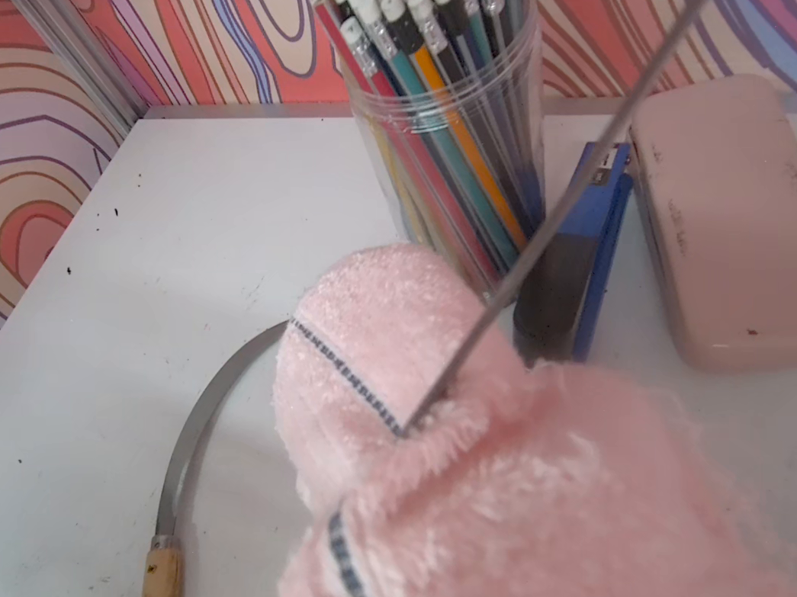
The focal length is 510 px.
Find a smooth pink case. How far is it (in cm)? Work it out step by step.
Location: (740, 220)
Endpoints: (711, 81), (781, 368)
Size in pixels = √((781 − 711)² + (368 − 81)²) = 295 px
Physical size ≈ 16.3 cm
Distance from the camera = focal length × physical size ÷ size in pixels = 510 × 16.3 ÷ 295 = 28.2 cm
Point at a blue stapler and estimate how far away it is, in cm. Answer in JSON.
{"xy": [582, 245], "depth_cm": 26.3}
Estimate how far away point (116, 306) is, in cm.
46.7
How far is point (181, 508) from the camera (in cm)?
34.3
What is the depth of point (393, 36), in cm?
18.4
